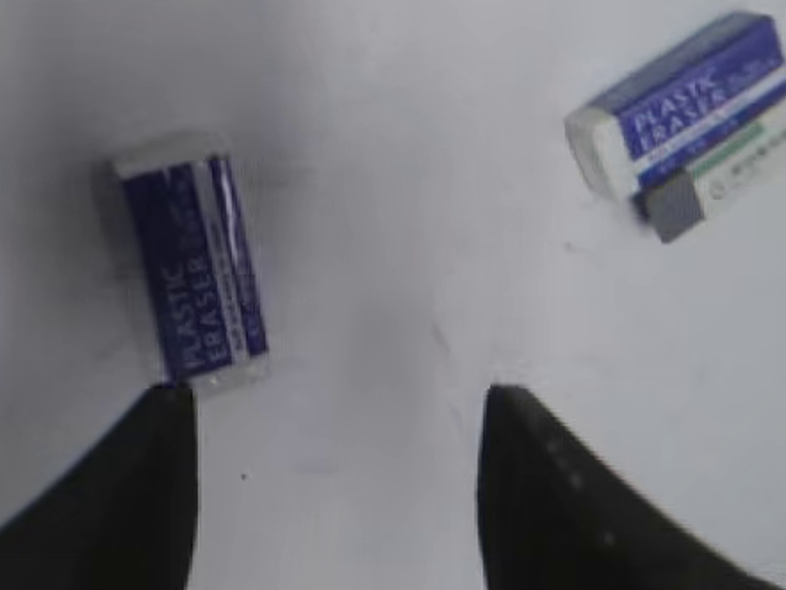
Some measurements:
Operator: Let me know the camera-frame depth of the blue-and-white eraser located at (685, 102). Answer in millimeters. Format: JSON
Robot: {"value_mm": 187}
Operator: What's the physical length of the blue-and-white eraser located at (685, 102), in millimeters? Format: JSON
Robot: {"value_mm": 50}
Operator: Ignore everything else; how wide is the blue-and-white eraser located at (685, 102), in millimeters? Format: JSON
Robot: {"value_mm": 23}
